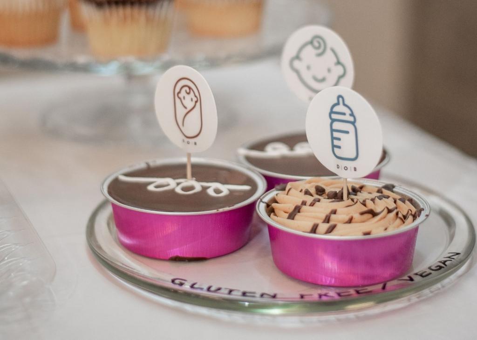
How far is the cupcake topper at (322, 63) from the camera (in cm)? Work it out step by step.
Edges: (308, 25), (308, 102)
Physical size ≈ 4.3 cm
Size in pixels = 102 - 25 = 77 px
Focal length ≈ 1330 px
Depth = focal length * physical size / size in pixels = 1330 * 4.3 / 77 = 74.3 cm
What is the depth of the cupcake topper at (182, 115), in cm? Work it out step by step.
Edges: (187, 66), (187, 152)
Physical size ≈ 4.5 cm
Size in pixels = 152 - 66 = 86 px
Depth = focal length * physical size / size in pixels = 1330 * 4.5 / 86 = 69.6 cm
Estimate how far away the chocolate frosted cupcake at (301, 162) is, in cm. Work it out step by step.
Edges: (244, 164), (386, 149)
Physical size ≈ 8.0 cm
Size in pixels = sqrt((386 - 244)^2 + (164 - 149)^2) = 143 px
Depth = focal length * physical size / size in pixels = 1330 * 8.0 / 143 = 74.4 cm
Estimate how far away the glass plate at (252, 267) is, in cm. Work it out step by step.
Edges: (100, 264), (475, 233)
Physical size ≈ 18.0 cm
Size in pixels = sqrt((475 - 100)^2 + (264 - 233)^2) = 376 px
Depth = focal length * physical size / size in pixels = 1330 * 18.0 / 376 = 63.7 cm
